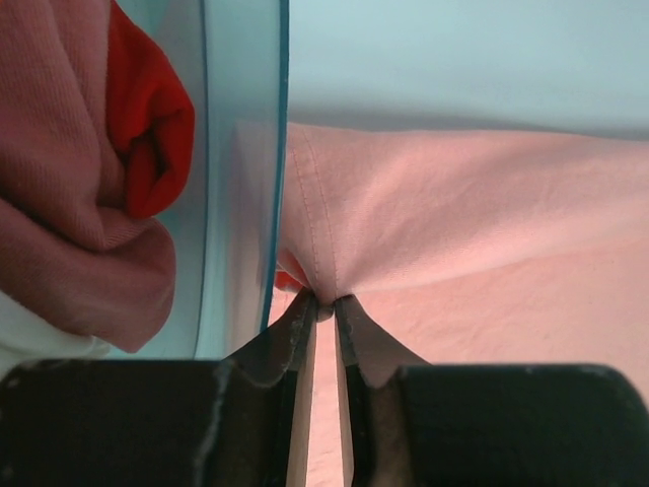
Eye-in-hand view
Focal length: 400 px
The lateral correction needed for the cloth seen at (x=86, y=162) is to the left.
